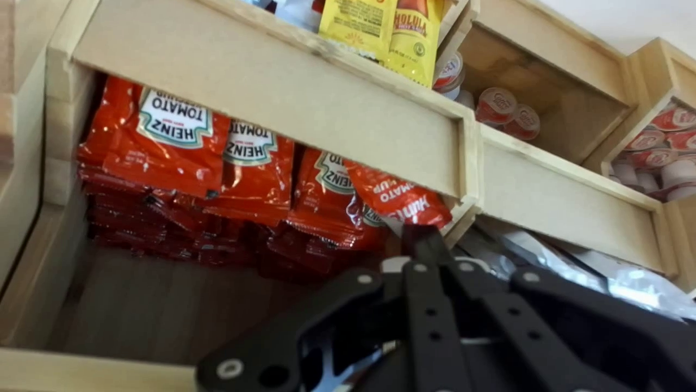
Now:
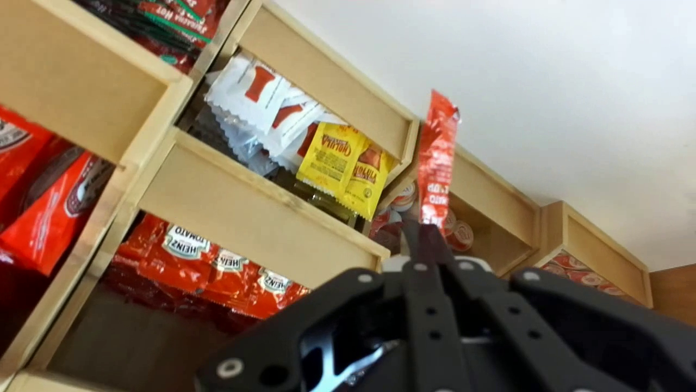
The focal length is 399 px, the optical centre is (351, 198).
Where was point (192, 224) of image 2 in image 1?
[173, 84]
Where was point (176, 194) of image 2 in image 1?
[138, 36]
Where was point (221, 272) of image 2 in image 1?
[239, 168]
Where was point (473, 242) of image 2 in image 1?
[540, 126]
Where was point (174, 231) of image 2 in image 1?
[150, 104]
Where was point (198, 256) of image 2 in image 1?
[199, 143]
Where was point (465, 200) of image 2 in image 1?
[538, 54]
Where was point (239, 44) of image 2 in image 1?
out of view
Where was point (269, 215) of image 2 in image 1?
[293, 69]
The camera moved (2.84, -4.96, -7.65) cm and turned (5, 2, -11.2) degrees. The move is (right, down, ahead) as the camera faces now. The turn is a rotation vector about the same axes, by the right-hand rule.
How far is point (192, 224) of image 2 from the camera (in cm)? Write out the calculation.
In image 1: (173, 84)
Lens distortion: small
Corrected for the turn = (173, 84) rotated by (-5, -2, 11.2) degrees = (183, 86)
Parallax in y = 86 - 224 = -138 px
Pixels from centre = 86 - 198 = -112 px
Depth = (focal length * move down - pixels from centre * move ahead) / parallax = (399 * (-4.96) - (-112) * (-7.65)) / (-138) = (-1979.04 - 856.8) / (-138) = -2835.84 / (-138) = 20.5 cm
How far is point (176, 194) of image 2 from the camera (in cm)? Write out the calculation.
In image 1: (138, 36)
Lens distortion: small
Corrected for the turn = (138, 36) rotated by (-5, -2, 11.2) degrees = (160, 34)
Parallax in y = 34 - 194 = -160 px
Pixels from centre = 34 - 198 = -164 px
Depth = (focal length * move down - pixels from centre * move ahead) / parallax = (399 * (-4.96) - (-164) * (-7.65)) / (-160) = (-1979.04 - 1254.6) / (-160) = -3233.64 / (-160) = 20.2 cm
